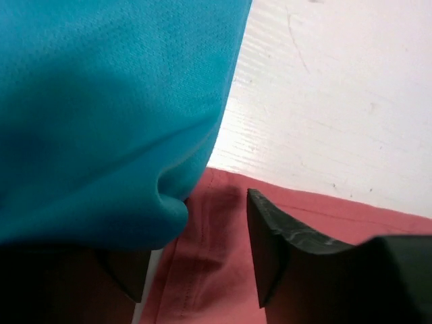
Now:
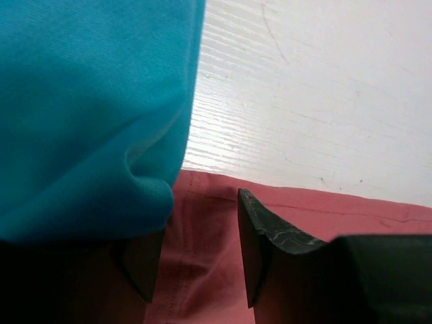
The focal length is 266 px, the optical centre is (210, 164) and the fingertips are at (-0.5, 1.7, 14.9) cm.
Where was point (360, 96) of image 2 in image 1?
[374, 108]
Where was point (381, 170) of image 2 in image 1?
[391, 181]
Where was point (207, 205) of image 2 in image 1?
[224, 203]
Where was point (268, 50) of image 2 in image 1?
[292, 59]
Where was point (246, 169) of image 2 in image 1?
[263, 170]
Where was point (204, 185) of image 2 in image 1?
[224, 183]
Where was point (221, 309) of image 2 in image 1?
[234, 305]
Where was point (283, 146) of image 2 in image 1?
[299, 151]
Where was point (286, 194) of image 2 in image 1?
[300, 197]
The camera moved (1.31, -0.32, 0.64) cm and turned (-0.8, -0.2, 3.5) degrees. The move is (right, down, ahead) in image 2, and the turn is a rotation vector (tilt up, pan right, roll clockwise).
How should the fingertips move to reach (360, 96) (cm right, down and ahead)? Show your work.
In image 1: (374, 108)
Lens distortion: small
Without the rotation = (374, 108) rotated by (0.8, 0.2, -3.5) degrees = (372, 94)
Shift in x = 372 - 360 = 12 px
Pixels from centre = 372 - 210 = 162 px
Depth = (focal length * move right - pixels from centre * move ahead) / shift = (266 * 1.31 - 162 * 0.64) / 12 = (348.46 - 103.68) / 12 = 244.78 / 12 = 20.4 cm
Right of the camera = (x - centre x) * depth / focal length = (360 - 210) * 20.4 / 266 = 11.5 cm
Down from the camera = (y - centre y) * depth / focal length = (96 - 164) * 20.4 / 266 = -5.2 cm
Offset = (right, down, depth) - fingertips = (11.5, -5.2, 20.4) - (-0.5, 1.7, 14.9) = (12.0, -6.9, 5.5) cm
Between the fingers? no
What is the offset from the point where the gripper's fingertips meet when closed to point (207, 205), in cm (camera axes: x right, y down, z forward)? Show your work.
In image 1: (224, 203)
Lens distortion: small
Without the rotation = (224, 203) rotated by (0.8, 0.2, -3.5) degrees = (227, 198)
Shift in x = 227 - 207 = 20 px
Pixels from centre = 227 - 210 = 17 px
Depth = (focal length * move right - pixels from centre * move ahead) / shift = (266 * 1.31 - 17 * 0.64) / 20 = (348.46 - 10.88) / 20 = 337.58 / 20 = 16.9 cm
Right of the camera = (x - centre x) * depth / focal length = (207 - 210) * 16.9 / 266 = -0.2 cm
Down from the camera = (y - centre y) * depth / focal length = (205 - 164) * 16.9 / 266 = 2.6 cm
Offset = (right, down, depth) - fingertips = (-0.2, 2.6, 16.9) - (-0.5, 1.7, 14.9) = (0.3, 0.9, 2.0) cm
Between the fingers? no
